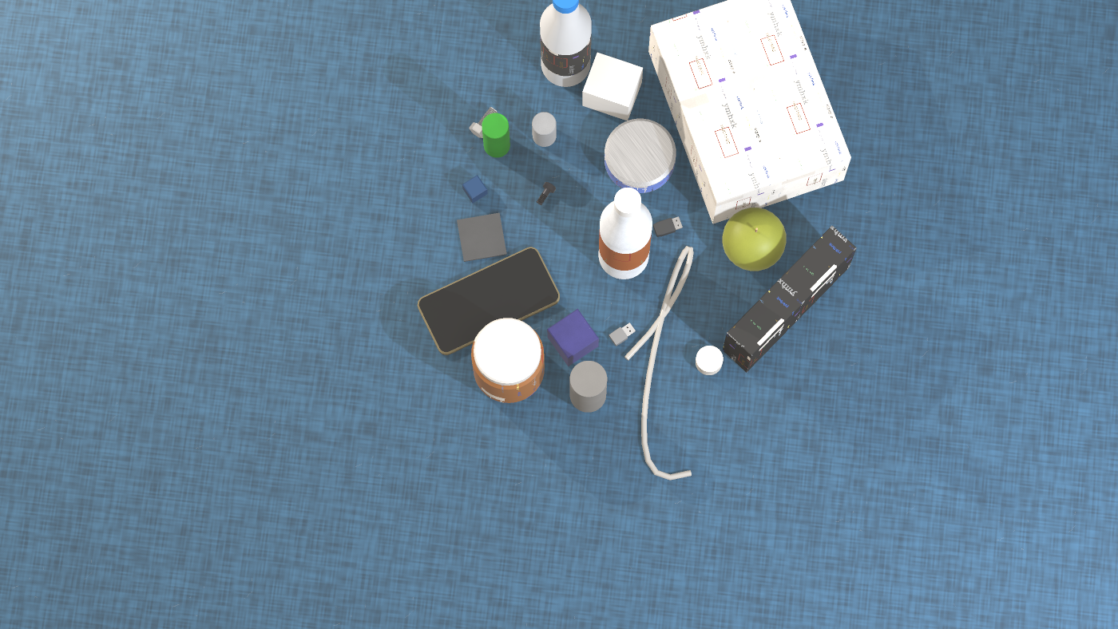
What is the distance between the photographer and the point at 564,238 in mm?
3283

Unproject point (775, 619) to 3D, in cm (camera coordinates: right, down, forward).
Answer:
(24.9, 35.1, 317.3)

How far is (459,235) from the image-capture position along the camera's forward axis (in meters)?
3.282

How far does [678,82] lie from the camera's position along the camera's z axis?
3.231 m

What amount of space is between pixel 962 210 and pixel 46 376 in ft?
3.618

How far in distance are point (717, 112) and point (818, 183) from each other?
154 mm

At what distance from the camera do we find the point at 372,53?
3340mm

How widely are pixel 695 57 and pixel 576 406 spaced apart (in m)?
0.434

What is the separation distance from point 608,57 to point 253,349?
0.544 meters

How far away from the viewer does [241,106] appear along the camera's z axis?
10.907ft

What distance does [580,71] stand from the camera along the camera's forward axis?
10.793 feet

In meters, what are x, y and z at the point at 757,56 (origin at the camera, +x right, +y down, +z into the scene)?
(0.233, -0.303, 3.239)

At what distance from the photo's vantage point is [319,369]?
324.6cm

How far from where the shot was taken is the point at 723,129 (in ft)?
10.554
